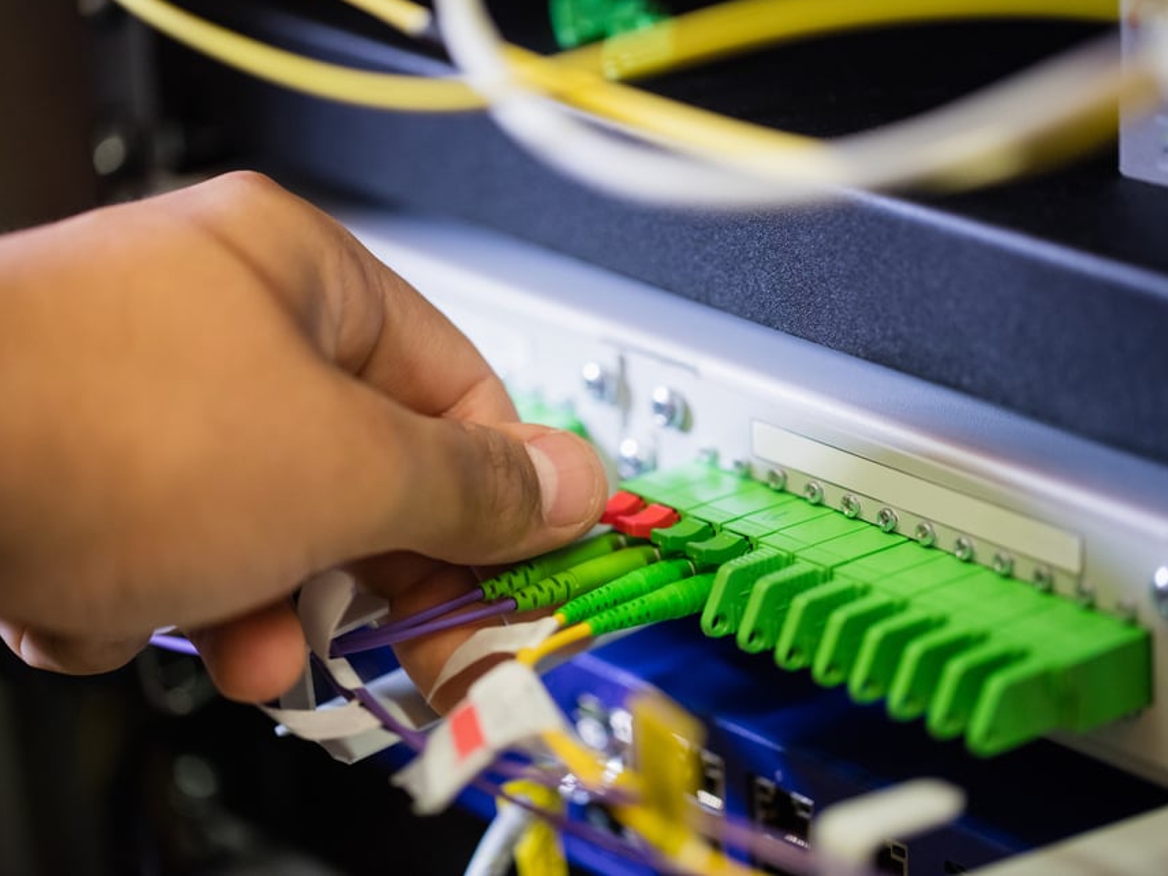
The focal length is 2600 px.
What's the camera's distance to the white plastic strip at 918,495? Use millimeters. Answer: 547 mm
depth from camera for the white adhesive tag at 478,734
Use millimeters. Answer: 498 mm
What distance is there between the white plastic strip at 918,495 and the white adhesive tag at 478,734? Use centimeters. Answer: 11.2 cm
